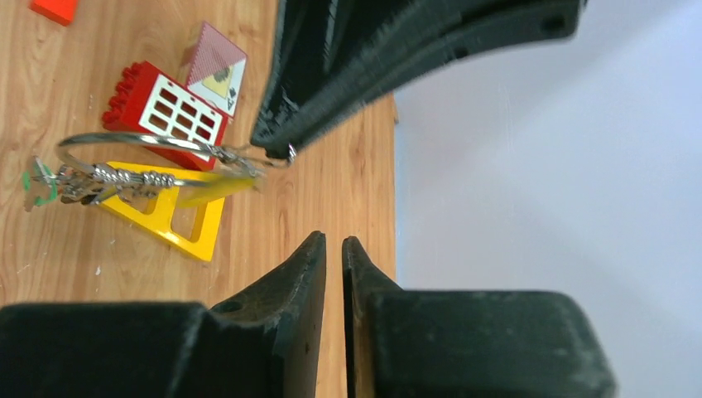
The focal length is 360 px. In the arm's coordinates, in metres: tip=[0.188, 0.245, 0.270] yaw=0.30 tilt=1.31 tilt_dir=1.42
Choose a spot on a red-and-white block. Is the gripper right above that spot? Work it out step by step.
Red-and-white block: at (154, 108)
Spot straight below the gripper: (72, 250)
Gap right in the picture ≈ 0.035 m
Gap up in the picture ≈ 0.125 m
Picture right, in the arm's axes = (cos(yaw), sin(yaw)) = (cos(0.30), sin(0.30)) = (0.955, 0.296)
Picture up, in the arm's axes = (-sin(yaw), cos(yaw)) = (-0.296, 0.955)
Move = gap right × picture right + gap up × picture up = 0.035 × (0.955, 0.296) + 0.125 × (-0.296, 0.955) = (-0.004, 0.130) m
Target = tip + move = (0.188, 0.245) + (-0.004, 0.130) = (0.184, 0.375) m
Distance to move = √((-0.004)² + 0.130²) = 0.130 m
Lined up (within 0.02 m)? 0.130 ≥ 0.02, so no
